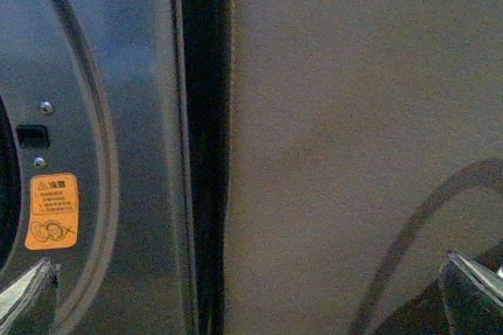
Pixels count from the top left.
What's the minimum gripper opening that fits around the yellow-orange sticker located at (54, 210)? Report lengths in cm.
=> 3.4
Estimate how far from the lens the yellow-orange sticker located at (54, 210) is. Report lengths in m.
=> 0.304
